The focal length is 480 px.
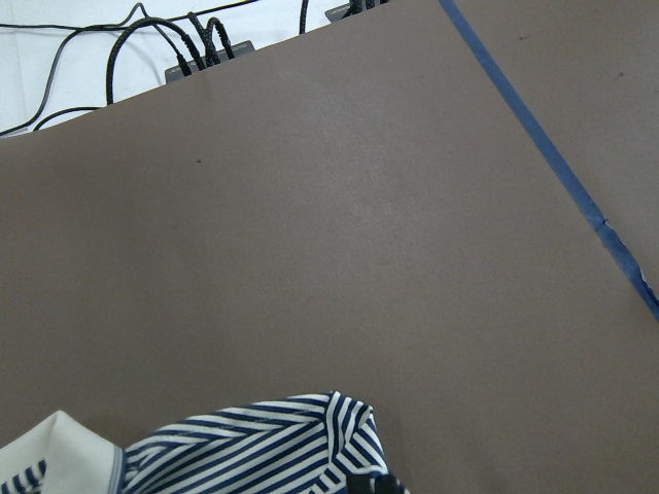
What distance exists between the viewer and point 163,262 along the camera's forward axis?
301 millimetres

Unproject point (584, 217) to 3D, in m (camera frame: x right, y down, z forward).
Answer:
(0.153, -0.017, 0.287)

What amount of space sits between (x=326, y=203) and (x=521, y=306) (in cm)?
13.2

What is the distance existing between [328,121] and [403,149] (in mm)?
56

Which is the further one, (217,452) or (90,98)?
(90,98)

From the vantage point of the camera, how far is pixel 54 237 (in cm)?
31.6

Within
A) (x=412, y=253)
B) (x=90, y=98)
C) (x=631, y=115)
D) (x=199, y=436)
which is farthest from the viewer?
(x=90, y=98)

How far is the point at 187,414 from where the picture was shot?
0.866 ft

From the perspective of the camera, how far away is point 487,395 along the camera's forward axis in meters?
0.252

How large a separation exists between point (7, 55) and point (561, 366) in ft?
2.099

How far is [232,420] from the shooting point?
25.8cm

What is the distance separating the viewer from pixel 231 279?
0.958ft

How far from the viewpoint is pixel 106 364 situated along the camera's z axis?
278 mm

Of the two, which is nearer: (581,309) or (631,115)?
(581,309)

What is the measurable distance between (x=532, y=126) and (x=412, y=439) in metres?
0.214

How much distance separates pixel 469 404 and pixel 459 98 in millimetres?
204

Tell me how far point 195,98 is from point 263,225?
0.401 ft

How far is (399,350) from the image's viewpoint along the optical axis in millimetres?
266

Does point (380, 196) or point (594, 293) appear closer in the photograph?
point (594, 293)

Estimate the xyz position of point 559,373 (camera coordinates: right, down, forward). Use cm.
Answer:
(12.1, 6.8, 25.3)

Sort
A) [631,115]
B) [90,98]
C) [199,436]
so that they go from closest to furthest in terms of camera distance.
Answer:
[199,436] < [631,115] < [90,98]

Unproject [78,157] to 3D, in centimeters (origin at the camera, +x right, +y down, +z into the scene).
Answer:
(-18.1, -6.3, 34.1)

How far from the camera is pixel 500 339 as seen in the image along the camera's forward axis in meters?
0.263
